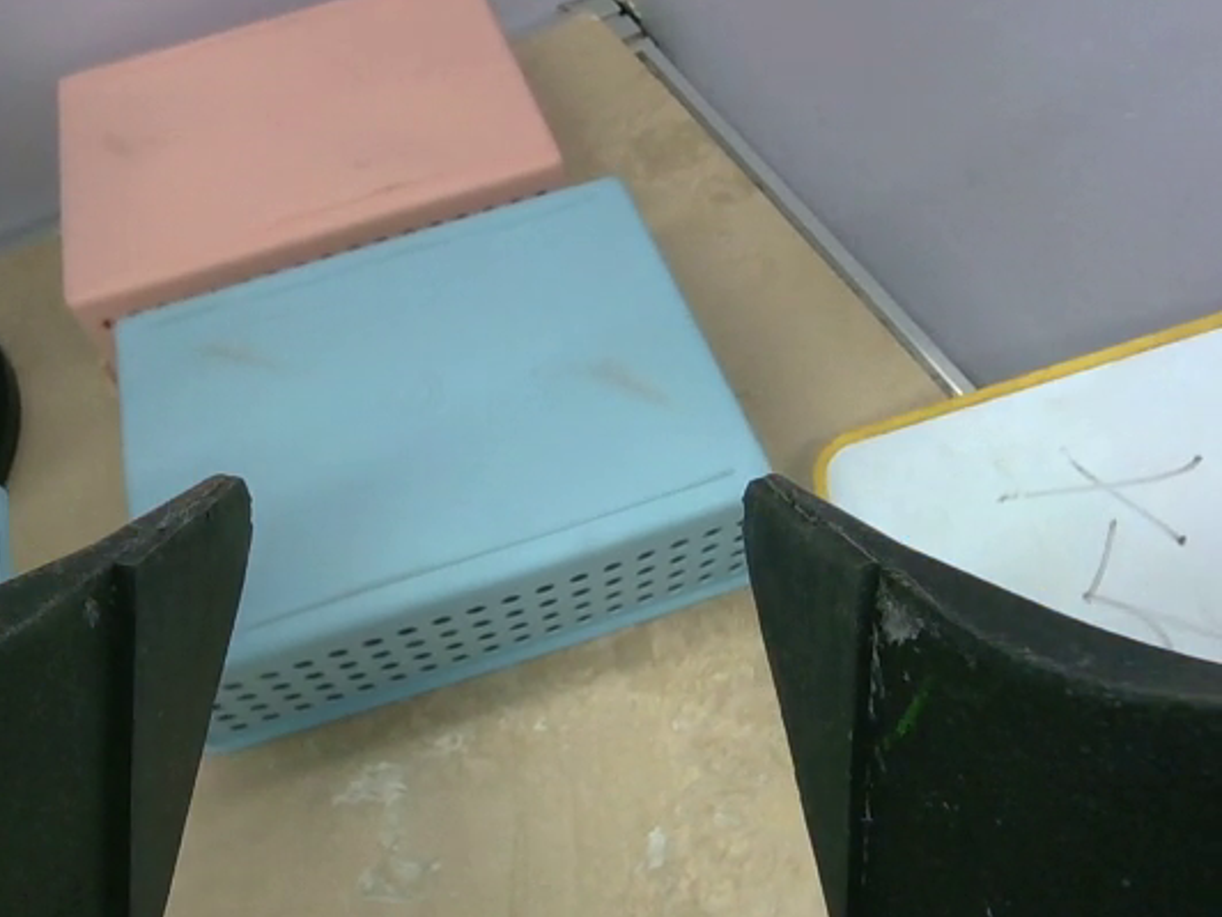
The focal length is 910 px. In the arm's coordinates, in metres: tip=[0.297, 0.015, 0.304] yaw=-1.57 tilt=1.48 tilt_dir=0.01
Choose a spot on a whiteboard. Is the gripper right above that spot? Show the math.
Whiteboard: pixel (1066, 481)
Going straight down, the gripper lands at: (583, 803)
Gap right in the picture ~ 0.202 m
Gap up in the picture ~ 0.100 m
Picture right, in the arm's axes = (cos(yaw), sin(yaw)) = (cos(-1.57), sin(-1.57)) = (0.001, -1.000)
Picture up, in the arm's axes = (-sin(yaw), cos(yaw)) = (1.000, 0.001)
Move = gap right * picture right + gap up * picture up = 0.202 * (0.001, -1.000) + 0.100 * (1.000, 0.001) = (0.100, -0.202) m
New position = tip + move = (0.297, 0.015) + (0.100, -0.202) = (0.397, -0.187) m
Distance to move = sqrt(0.100**2 + (-0.202)**2) = 0.225 m
Lined up (within 0.02 m)? 0.225 >= 0.02, so no
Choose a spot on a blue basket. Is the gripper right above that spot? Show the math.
Blue basket: pixel (478, 421)
Going straight down, the gripper lands at: (583, 803)
Gap right in the picture ~ -0.034 m
Gap up in the picture ~ 0.141 m
Picture right, in the arm's axes = (cos(yaw), sin(yaw)) = (cos(-1.57), sin(-1.57)) = (0.001, -1.000)
Picture up, in the arm's axes = (-sin(yaw), cos(yaw)) = (1.000, 0.001)
Move = gap right * picture right + gap up * picture up = -0.034 * (0.001, -1.000) + 0.141 * (1.000, 0.001) = (0.141, 0.034) m
New position = tip + move = (0.297, 0.015) + (0.141, 0.034) = (0.438, 0.049) m
Distance to move = sqrt(0.141**2 + 0.034**2) = 0.145 m
Lined up (within 0.02 m)? 0.145 >= 0.02, so no
